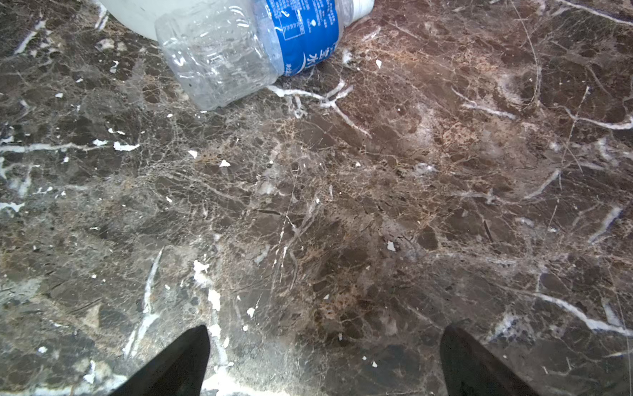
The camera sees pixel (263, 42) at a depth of 17.0 centimeters.
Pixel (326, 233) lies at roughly 18.9 centimeters from the camera.
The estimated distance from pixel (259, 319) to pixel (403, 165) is 16.1 centimeters.
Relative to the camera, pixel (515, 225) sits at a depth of 18.8 centimeters.
